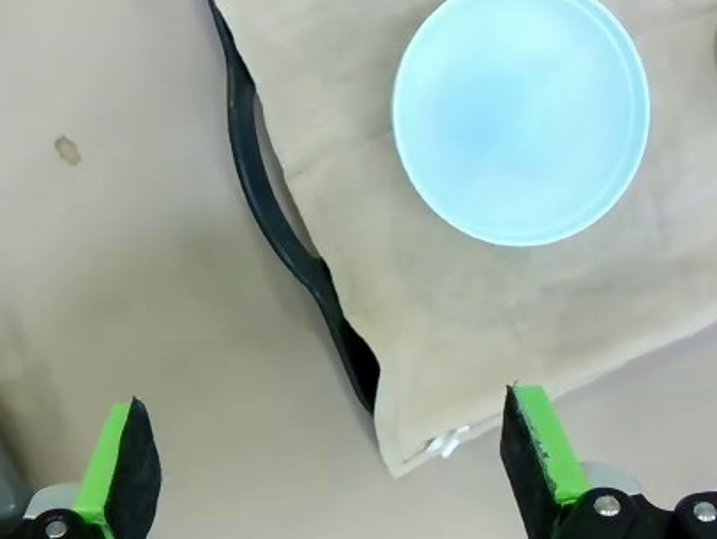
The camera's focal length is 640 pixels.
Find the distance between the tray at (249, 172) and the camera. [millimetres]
271 mm.
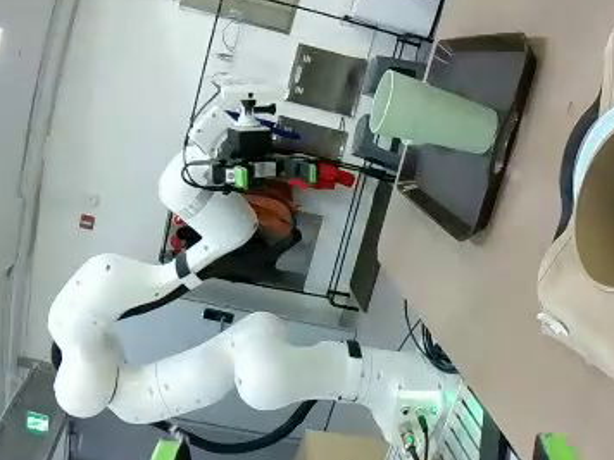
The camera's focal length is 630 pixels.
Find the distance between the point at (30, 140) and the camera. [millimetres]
4289 mm.
